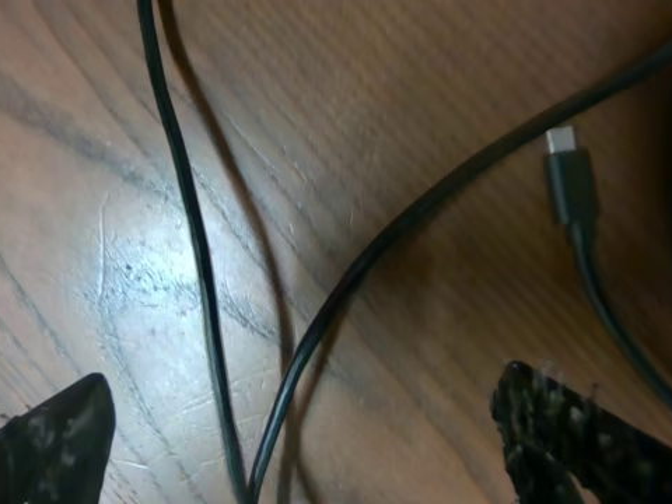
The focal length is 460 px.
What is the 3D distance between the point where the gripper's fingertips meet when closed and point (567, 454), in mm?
50

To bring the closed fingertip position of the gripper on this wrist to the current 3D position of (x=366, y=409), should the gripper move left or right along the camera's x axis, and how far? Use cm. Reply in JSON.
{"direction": "right", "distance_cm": 1.9}

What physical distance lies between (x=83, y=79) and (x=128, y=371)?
0.10 metres

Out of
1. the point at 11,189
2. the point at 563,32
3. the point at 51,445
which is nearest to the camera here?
the point at 51,445

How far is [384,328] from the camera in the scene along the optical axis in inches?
5.95

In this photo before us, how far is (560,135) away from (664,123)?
1.05 inches

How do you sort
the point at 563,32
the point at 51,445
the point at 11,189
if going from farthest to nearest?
1. the point at 11,189
2. the point at 563,32
3. the point at 51,445

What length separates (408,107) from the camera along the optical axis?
0.14m

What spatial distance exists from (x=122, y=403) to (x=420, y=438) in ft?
0.36

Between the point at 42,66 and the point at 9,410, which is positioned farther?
the point at 9,410

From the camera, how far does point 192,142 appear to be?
0.15 m

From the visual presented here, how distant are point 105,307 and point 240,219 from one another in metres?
0.06

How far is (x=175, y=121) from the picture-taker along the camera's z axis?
0.476ft

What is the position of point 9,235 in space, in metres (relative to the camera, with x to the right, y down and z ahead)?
(-0.122, -0.006, 0.157)

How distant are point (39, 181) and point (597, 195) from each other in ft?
0.60

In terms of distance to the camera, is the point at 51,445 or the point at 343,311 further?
the point at 343,311

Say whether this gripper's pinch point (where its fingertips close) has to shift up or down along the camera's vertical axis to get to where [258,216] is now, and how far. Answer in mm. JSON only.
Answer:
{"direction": "up", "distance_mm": 46}

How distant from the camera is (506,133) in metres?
0.14

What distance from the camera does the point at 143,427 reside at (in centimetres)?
16.4

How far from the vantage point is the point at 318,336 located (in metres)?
0.15

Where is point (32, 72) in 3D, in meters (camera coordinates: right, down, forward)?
(-0.105, -0.063, 0.147)

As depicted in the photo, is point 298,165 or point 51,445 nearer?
point 51,445

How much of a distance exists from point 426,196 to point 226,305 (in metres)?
0.07

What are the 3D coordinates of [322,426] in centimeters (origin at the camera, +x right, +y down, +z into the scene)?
(-0.5, 6.1, 15.8)

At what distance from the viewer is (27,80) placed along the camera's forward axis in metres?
0.15

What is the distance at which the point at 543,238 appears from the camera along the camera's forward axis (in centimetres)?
14.3

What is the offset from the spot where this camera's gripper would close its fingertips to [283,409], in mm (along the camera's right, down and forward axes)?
(-9, 20, 62)
